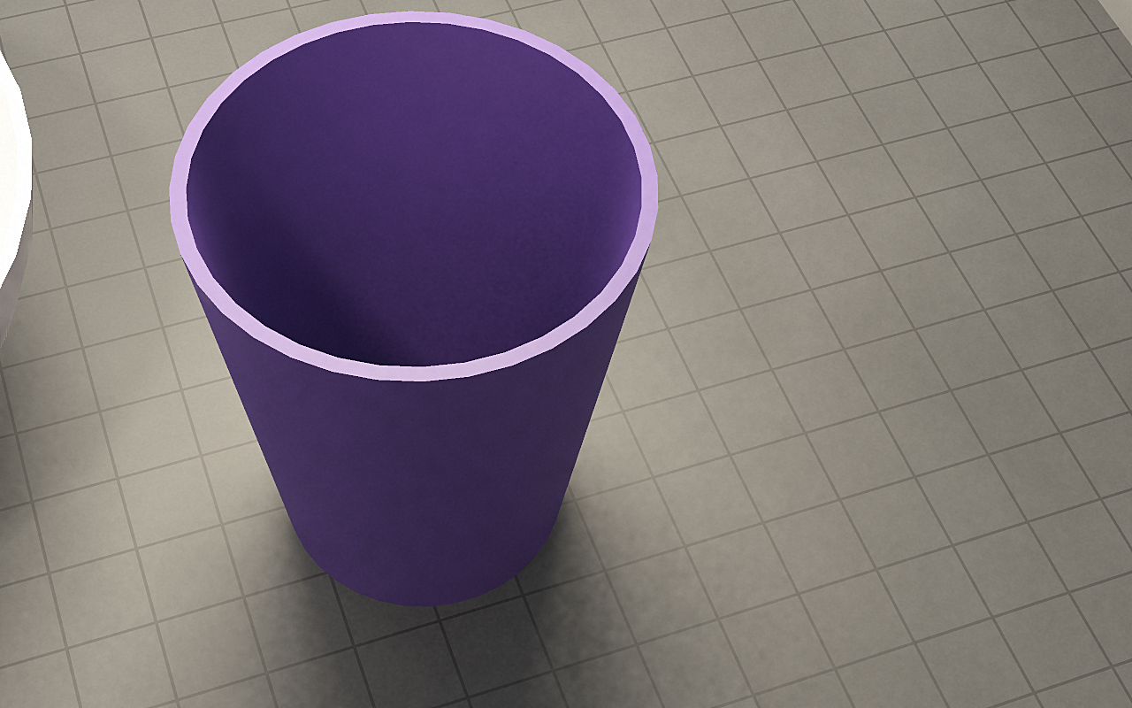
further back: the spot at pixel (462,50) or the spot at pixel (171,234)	the spot at pixel (171,234)
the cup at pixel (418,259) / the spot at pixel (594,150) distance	6.3 cm
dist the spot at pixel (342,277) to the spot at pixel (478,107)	5.3 cm
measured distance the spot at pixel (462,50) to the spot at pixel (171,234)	12.6 cm
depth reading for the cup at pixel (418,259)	41.0 cm
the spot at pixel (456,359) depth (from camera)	43.2 cm
